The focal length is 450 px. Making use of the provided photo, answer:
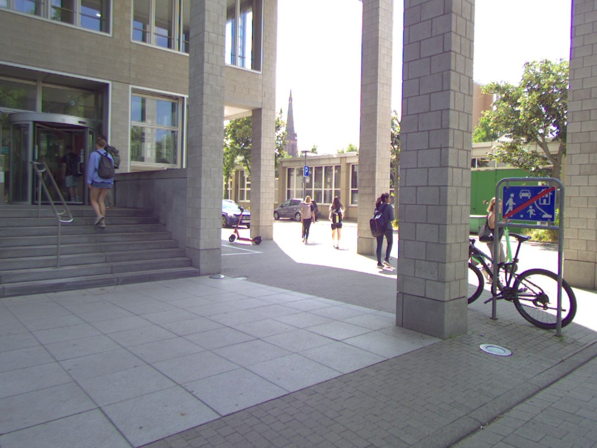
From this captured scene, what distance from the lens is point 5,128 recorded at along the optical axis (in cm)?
1222

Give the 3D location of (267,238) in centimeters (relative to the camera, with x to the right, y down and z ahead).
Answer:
(-117, 51, 1680)

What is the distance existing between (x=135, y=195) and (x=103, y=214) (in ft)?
7.57

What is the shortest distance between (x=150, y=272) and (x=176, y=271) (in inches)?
19.1

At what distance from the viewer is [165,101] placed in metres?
14.4

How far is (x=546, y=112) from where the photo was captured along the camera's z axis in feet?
68.8

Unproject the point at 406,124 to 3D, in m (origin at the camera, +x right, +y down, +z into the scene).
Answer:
(1.26, -1.12, 5.20)

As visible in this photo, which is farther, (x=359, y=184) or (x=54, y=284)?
(x=359, y=184)

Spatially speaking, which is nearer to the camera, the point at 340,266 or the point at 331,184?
the point at 340,266

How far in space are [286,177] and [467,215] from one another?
3510 cm

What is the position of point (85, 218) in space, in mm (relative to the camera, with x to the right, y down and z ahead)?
(-4435, -116, 9304)

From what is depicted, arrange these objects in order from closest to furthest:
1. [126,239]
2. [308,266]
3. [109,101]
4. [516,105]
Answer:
1. [126,239]
2. [308,266]
3. [109,101]
4. [516,105]

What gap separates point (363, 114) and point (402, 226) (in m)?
8.02

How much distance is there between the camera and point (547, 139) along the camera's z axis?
20.2m

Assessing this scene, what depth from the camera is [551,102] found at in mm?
20180

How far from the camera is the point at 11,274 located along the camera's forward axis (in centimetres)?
712

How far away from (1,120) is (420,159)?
11991 millimetres

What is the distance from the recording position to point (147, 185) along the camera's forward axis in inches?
430

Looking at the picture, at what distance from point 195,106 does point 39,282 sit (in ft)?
13.9

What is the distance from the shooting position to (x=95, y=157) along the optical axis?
8983mm

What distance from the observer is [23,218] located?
8.55 metres

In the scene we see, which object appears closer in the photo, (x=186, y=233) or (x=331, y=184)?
(x=186, y=233)

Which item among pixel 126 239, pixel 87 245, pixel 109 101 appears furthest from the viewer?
pixel 109 101
